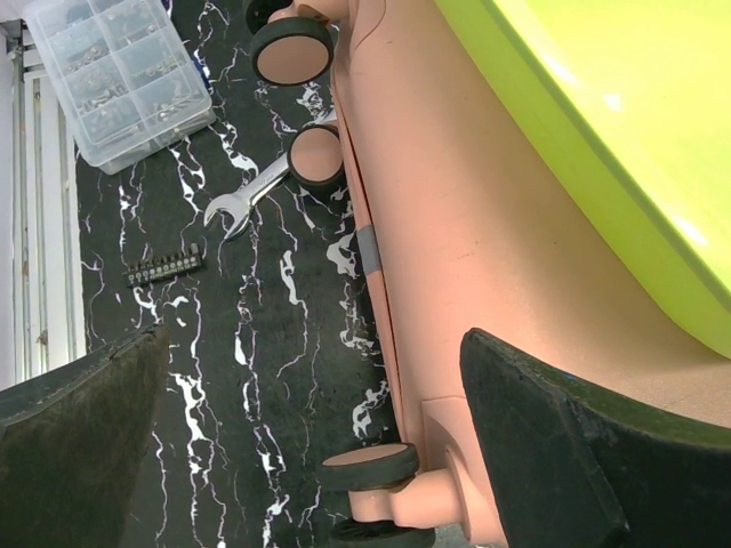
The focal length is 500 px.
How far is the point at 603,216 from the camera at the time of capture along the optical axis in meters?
0.201

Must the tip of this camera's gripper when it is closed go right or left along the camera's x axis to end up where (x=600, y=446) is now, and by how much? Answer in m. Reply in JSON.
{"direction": "right", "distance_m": 0.053}

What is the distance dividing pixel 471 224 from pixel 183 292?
316 mm

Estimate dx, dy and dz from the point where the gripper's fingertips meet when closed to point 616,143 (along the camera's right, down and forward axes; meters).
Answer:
(0.092, -0.059, 0.008)

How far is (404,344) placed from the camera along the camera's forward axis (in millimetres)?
270

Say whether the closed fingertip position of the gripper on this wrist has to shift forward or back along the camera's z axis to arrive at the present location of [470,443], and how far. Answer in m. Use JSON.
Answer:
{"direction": "forward", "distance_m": 0.080}

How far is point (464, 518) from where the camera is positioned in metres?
0.230

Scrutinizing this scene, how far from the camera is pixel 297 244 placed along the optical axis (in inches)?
18.46

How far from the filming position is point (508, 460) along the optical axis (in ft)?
0.381

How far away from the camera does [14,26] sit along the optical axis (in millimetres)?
549

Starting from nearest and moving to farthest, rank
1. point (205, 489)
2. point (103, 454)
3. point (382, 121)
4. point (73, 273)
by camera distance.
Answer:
point (103, 454) < point (382, 121) < point (205, 489) < point (73, 273)

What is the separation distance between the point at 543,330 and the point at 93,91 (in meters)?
0.470

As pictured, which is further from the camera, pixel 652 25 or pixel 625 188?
pixel 652 25

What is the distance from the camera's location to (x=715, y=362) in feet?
0.710

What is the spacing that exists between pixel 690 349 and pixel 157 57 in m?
0.487

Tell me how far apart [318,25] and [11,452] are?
292 mm

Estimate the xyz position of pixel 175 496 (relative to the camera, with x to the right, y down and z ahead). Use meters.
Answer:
(-0.169, 0.197, 0.419)

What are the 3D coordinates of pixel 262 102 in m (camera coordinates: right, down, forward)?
(-0.107, -0.177, 0.502)

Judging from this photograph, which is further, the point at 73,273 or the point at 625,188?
the point at 73,273

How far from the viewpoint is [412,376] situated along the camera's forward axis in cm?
26.3

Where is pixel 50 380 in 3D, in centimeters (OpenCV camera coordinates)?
(-6.3, 2.1, 9.2)

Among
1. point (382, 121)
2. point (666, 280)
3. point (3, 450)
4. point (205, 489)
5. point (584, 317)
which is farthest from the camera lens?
point (205, 489)

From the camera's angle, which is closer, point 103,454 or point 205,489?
point 103,454

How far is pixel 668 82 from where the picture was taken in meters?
0.244

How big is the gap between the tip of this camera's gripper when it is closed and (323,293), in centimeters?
31.1

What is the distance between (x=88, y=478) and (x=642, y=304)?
0.709ft
